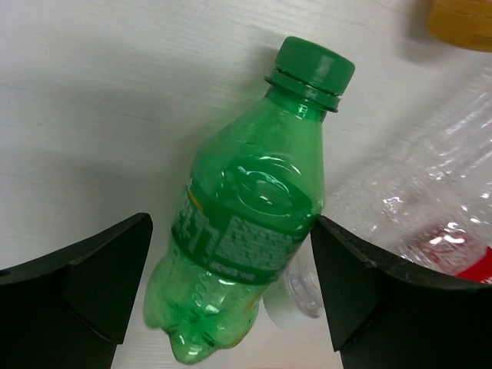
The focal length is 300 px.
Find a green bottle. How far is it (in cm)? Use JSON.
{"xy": [251, 204], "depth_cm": 11.5}
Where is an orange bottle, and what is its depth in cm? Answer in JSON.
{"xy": [460, 23], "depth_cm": 11.7}
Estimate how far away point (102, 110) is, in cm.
14.4
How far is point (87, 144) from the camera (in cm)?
15.1
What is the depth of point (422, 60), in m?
0.15
